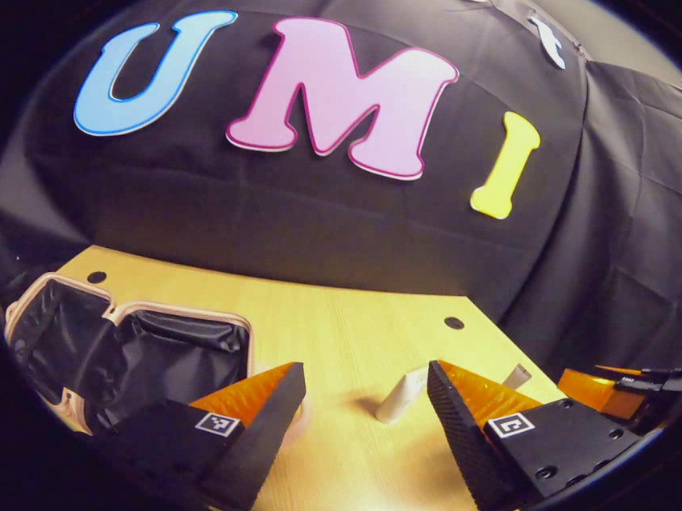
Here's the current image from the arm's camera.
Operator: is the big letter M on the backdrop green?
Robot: No, the M is pink with a darker pink outline.
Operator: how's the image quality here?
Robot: Bright but a bit soft, with fisheye distortion
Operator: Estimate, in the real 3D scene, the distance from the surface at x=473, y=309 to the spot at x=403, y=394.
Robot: Approximately 514 mm.
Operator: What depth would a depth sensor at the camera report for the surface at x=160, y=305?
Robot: Approximately 304 mm.
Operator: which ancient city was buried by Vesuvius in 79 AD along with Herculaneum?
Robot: Pompeii was buried in that eruption.
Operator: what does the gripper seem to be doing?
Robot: It looks like it's reaching for a small white object on the table, maybe to put it in the open pouch.
